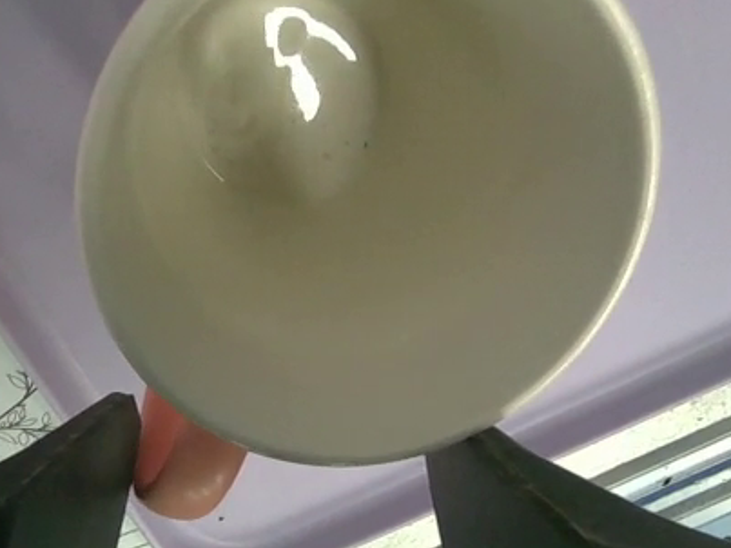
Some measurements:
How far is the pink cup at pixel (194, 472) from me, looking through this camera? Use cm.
roughly 14.1 centimetres

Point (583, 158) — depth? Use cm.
roughly 12.1 centimetres

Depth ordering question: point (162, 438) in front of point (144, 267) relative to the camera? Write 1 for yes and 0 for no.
0

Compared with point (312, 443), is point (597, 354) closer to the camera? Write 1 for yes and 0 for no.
0

